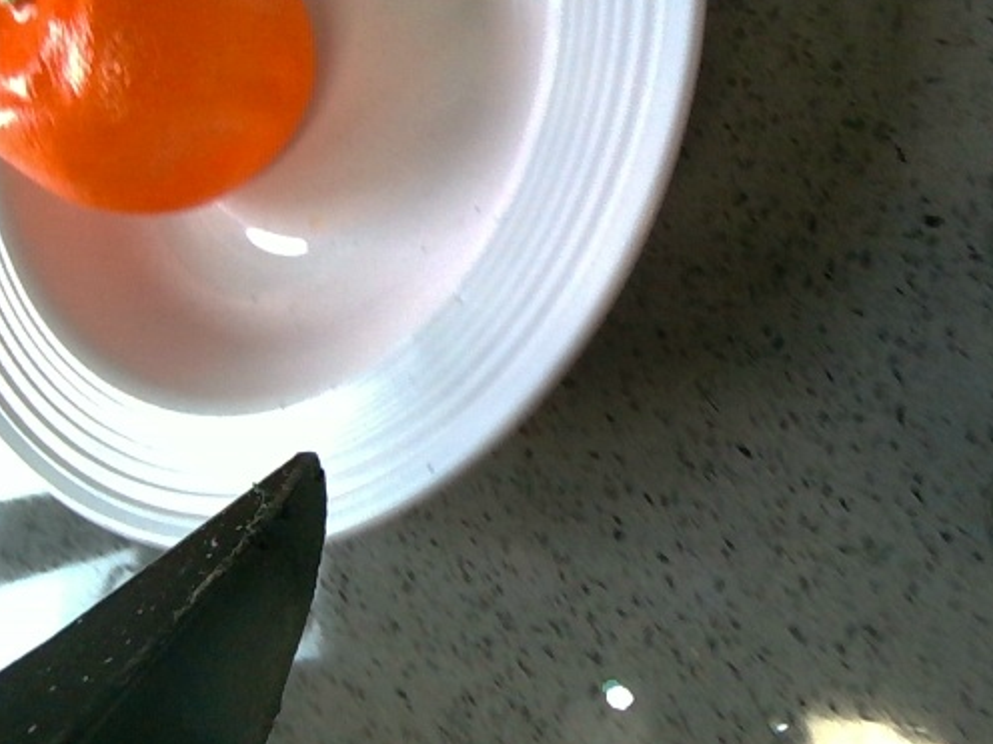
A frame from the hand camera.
Q1. Which direction, left or right, aligns the end effector with the orange @ (133, 37)?
A1. The lateral correction needed for the orange @ (133, 37) is to the left.

Q2. Fingertips: closer than 0.09 metres to the plate @ (621, 113)? Return a boolean.
A2. True

Q3. How far forward, along the gripper's axis, is the orange @ (133, 37) from the tips of the jaws? In metres, please.
A3. Counting only the direction the gripper points, the orange @ (133, 37) is ahead of the jaw tips by 0.08 metres.

Q4. As viewed from the wrist camera, by how much is the orange @ (133, 37) above or below the gripper's line? In metres, please.
A4. To bring the jaws onto the orange @ (133, 37) vertically in the wrist view, the gripper should travel 0.04 metres up.

